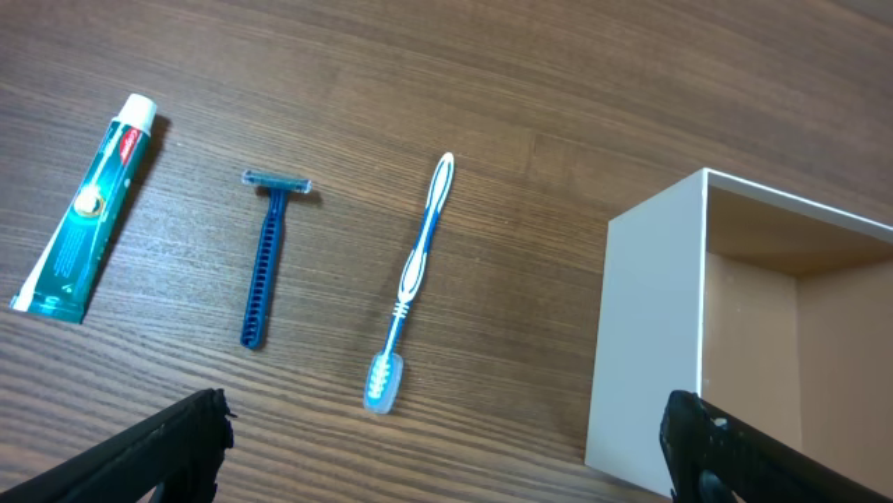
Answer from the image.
How far forward along the tool axis does the teal toothpaste tube seen at column 53, row 294 sit relative to the gripper's fingertips?
A. 8.4 cm B. 15.1 cm
Answer: B
So is the blue-and-white toothbrush seen at column 385, row 370 left of the fingers, or right of them?
A. left B. right
Answer: A
if the hand moves 9.3 cm straight ahead, does it still fall short of the blue-and-white toothbrush seen at column 385, row 370
A. No B. Yes
Answer: B
How do I reposition the tool tip sideways and up or down so it's aimed at the white cap seen at column 137, row 111?
A. left by 19.6 cm, down by 2.8 cm B. right by 19.6 cm, up by 2.8 cm C. right by 19.6 cm, down by 2.8 cm D. left by 19.6 cm, up by 2.8 cm
Answer: D
